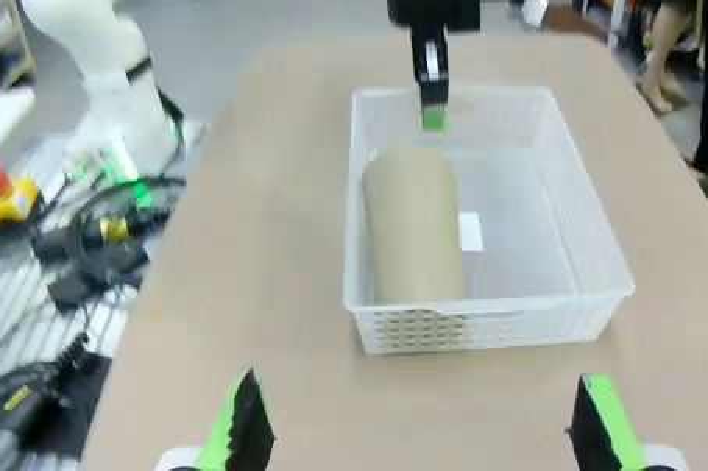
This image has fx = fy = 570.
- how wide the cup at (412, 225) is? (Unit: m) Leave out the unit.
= 0.07
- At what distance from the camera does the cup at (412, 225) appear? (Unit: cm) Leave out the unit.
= 44
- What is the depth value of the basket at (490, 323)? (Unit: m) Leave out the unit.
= 0.41
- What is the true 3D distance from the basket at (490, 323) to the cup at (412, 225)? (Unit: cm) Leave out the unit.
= 10
